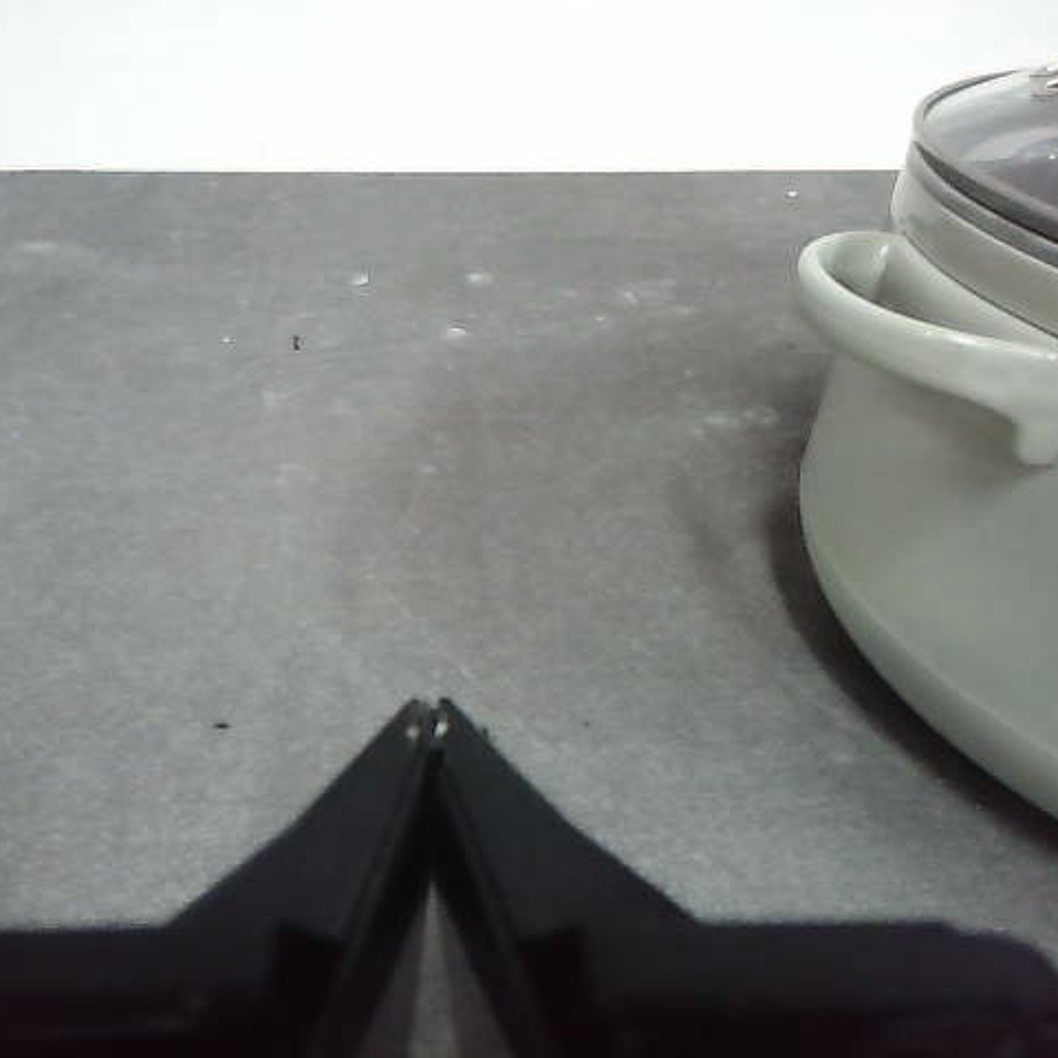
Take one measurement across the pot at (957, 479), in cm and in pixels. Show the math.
Actual size ≈ 17.6 cm
Edge pixels: (957, 84), (957, 743)
Apparent size = 743 - 84 = 659 px
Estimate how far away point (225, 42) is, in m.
0.661
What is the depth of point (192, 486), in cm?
37.3
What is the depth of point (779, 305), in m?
0.519
